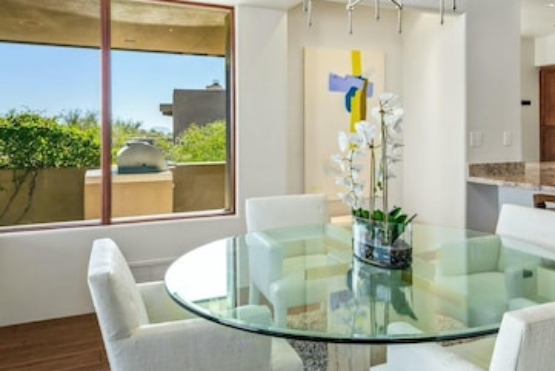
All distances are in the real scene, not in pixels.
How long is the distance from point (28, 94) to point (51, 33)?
0.47 m

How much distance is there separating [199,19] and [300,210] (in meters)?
1.86

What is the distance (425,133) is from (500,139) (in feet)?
2.41

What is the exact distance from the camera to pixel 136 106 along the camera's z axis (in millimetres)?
4042

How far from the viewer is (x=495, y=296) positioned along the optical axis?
1.83 metres

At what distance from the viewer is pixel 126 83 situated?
401 centimetres

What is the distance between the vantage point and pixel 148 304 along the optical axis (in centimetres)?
240

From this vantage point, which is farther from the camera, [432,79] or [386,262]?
[432,79]

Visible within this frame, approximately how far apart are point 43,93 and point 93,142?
47cm

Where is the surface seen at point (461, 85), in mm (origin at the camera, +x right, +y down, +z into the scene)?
(1581, -854, 4105)

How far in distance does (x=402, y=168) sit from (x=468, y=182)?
3.33 ft

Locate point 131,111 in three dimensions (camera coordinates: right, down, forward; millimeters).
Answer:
(-1101, -579, 4034)

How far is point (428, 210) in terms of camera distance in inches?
187

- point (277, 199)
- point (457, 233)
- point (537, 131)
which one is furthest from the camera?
point (537, 131)

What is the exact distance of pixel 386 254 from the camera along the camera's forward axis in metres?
2.16

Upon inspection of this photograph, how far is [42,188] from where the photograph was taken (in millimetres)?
3899

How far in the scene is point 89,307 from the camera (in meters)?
3.98

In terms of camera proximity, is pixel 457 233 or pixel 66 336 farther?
pixel 66 336

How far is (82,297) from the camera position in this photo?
3954 mm

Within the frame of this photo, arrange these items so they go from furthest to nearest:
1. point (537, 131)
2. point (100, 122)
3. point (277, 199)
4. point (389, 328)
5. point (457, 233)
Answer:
point (537, 131), point (100, 122), point (277, 199), point (457, 233), point (389, 328)

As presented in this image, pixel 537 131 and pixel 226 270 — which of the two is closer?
pixel 226 270

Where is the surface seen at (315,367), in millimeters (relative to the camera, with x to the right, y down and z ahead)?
(224, 978, 2842)

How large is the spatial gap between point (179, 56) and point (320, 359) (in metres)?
2.55
